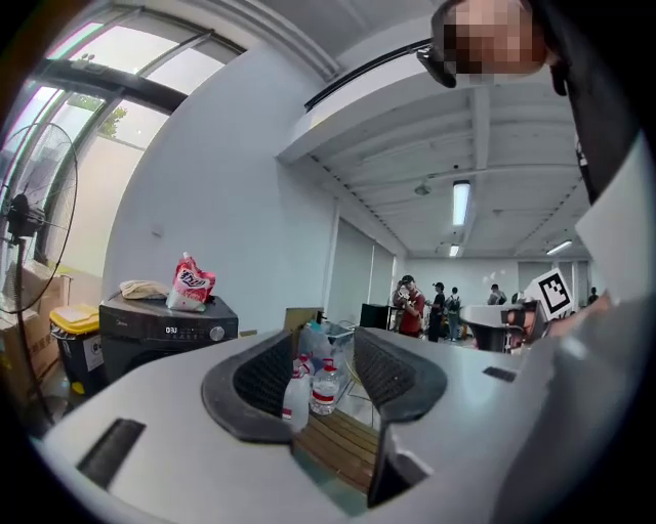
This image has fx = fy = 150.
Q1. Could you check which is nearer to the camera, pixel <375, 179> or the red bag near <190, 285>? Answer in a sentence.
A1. In the comparison between pixel <375, 179> and the red bag near <190, 285>, the closer to the camera is the red bag near <190, 285>.

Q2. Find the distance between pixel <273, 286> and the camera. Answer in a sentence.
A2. Seen from the camera, pixel <273, 286> lies at a depth of 1.58 m.

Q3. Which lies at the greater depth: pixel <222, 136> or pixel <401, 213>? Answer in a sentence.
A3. Of pixel <222, 136> and pixel <401, 213>, the one farther from the camera is pixel <401, 213>.

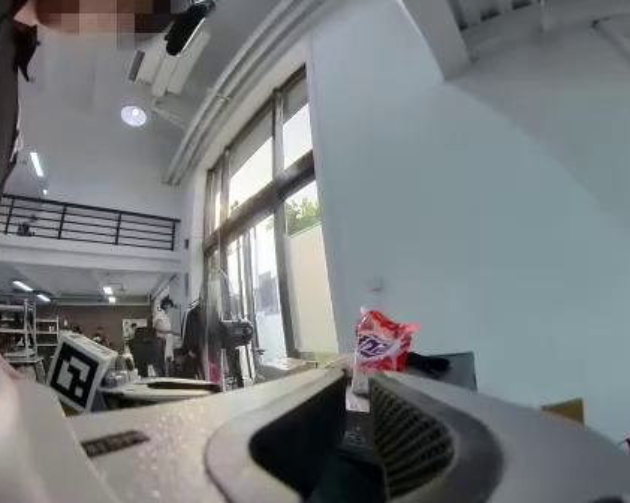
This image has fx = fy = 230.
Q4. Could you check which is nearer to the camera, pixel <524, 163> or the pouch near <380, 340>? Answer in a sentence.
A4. In the comparison between pixel <524, 163> and the pouch near <380, 340>, the closer to the camera is the pouch near <380, 340>.

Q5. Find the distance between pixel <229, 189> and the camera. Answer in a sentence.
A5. Seen from the camera, pixel <229, 189> lies at a depth of 4.03 m.

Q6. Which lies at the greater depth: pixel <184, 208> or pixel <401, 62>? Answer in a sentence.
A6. Of pixel <184, 208> and pixel <401, 62>, the one farther from the camera is pixel <184, 208>.

